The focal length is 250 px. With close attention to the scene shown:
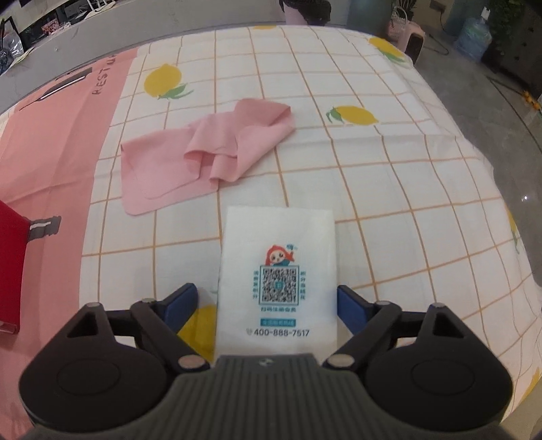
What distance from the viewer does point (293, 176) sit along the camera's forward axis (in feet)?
0.622

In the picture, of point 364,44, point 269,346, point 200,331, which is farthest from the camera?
point 364,44

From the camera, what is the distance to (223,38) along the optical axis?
0.901 ft

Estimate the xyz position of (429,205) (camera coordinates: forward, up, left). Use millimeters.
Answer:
(181, 19, -135)

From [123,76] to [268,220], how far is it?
29.0 centimetres

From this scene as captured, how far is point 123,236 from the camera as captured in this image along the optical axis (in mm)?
169

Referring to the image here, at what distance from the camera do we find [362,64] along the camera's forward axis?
26.1 cm

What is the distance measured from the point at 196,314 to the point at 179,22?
154.0 centimetres

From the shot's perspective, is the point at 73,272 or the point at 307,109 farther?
the point at 307,109

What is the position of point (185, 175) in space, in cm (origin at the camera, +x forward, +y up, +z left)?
(18.6, 4.0, 6.3)

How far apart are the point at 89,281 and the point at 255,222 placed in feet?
0.443

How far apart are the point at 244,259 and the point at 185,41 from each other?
0.328 m

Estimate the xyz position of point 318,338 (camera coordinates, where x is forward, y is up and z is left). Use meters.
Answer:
(0.120, -0.057, -0.026)

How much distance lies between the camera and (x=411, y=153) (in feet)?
0.658

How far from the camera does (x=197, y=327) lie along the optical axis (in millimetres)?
144

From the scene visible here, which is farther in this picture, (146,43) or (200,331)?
(146,43)

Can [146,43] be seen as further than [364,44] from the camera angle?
Yes

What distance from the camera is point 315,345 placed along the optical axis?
0.119 m

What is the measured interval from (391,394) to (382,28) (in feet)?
5.242

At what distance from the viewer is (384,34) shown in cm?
101.2

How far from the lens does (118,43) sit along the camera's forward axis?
39.26 inches

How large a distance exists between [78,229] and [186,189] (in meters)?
0.103

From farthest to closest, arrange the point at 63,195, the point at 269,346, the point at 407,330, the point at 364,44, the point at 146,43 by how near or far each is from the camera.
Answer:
the point at 146,43, the point at 364,44, the point at 63,195, the point at 269,346, the point at 407,330
